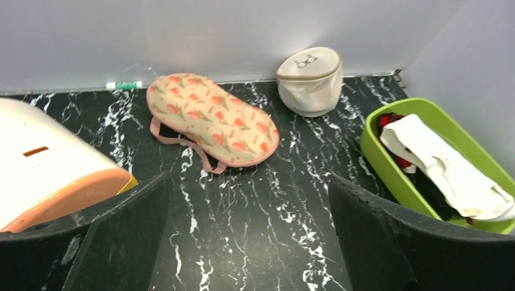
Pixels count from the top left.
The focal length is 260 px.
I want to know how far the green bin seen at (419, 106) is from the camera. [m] It's 0.705 meters away.
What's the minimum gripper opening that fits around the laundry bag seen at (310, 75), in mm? Around 165 millimeters across.
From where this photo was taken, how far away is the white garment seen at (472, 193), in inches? That's 21.1 inches.
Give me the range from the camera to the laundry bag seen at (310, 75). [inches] 24.3 inches or so.
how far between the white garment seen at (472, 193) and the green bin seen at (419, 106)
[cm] Looks like 26.8 centimeters.
